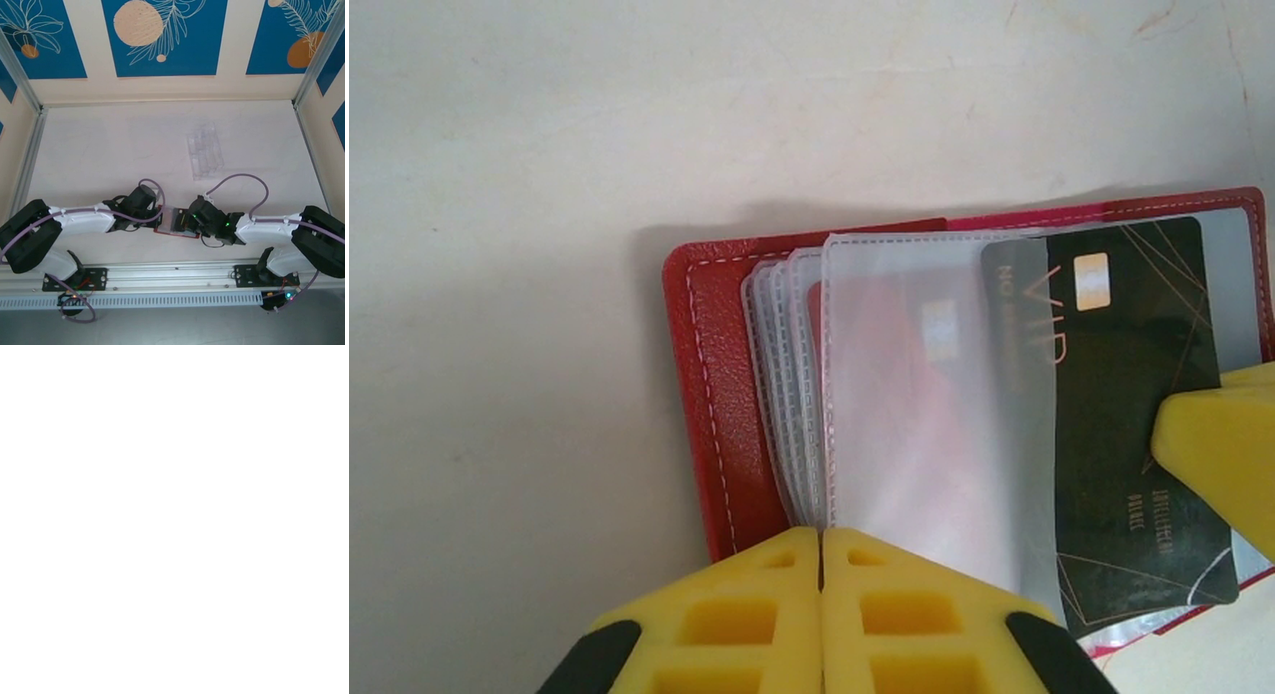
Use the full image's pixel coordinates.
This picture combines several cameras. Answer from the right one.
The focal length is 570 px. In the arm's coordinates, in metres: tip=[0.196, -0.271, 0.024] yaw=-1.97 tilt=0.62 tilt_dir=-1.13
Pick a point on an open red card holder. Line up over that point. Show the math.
Open red card holder: at (712, 398)
Spot straight below the gripper: (793, 535)
Gap right in the image ≈ -0.017 m
Gap up in the image ≈ 0.028 m
Image right, in the arm's axes = (cos(yaw), sin(yaw)) = (cos(-1.97), sin(-1.97)) = (-0.389, -0.921)
Image up, in the arm's axes = (-sin(yaw), cos(yaw)) = (0.921, -0.389)
Move = gap right × image right + gap up × image up = -0.017 × (-0.389, -0.921) + 0.028 × (0.921, -0.389) = (0.032, 0.005) m
Target = tip + move = (0.196, -0.271) + (0.032, 0.005) = (0.228, -0.266) m
Distance to move = √(0.032² + 0.005²) = 0.032 m
Lined up before moving (within 0.02 m)? 0.032 ≥ 0.02, so no
